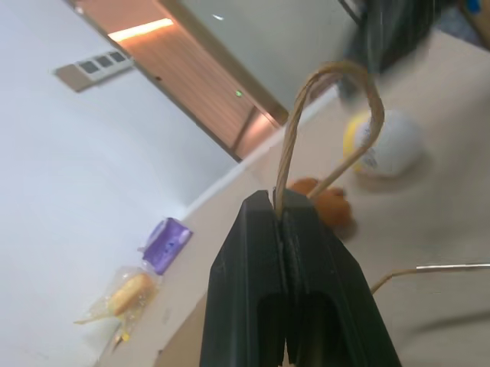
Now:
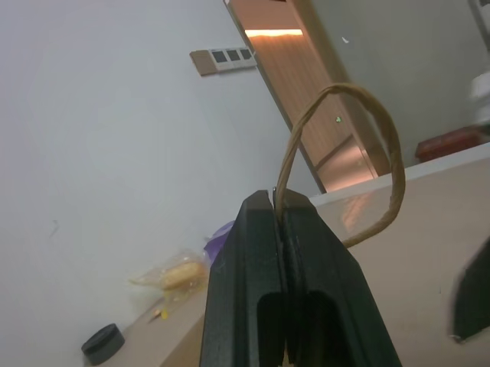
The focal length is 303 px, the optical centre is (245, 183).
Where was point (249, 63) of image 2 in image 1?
[125, 65]
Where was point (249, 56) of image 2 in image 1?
[122, 59]
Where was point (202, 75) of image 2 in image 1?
[77, 91]
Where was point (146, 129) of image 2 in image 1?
[36, 165]
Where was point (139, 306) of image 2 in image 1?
[98, 342]
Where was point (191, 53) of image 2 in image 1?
[56, 72]
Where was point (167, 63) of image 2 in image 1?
[32, 89]
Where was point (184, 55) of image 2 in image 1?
[49, 76]
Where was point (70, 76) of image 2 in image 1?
out of view
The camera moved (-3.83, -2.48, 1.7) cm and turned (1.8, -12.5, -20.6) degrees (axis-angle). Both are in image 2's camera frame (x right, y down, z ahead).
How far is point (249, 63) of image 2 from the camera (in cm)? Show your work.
Same point in image 1: (125, 65)
Lens distortion: small
Corrected for the turn = (125, 65) rotated by (-1.8, 12.5, 20.6) degrees = (240, 59)
Shift in x = 240 - 249 = -9 px, too small to triangulate
Estimated depth ~ 111.1 cm
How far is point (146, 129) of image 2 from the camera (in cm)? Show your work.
Same point in image 1: (36, 165)
Lens distortion: small
Corrected for the turn = (36, 165) rotated by (-1.8, 12.5, 20.6) degrees = (137, 122)
Shift in x = 137 - 146 = -9 px, too small to triangulate
Estimated depth ~ 81.7 cm
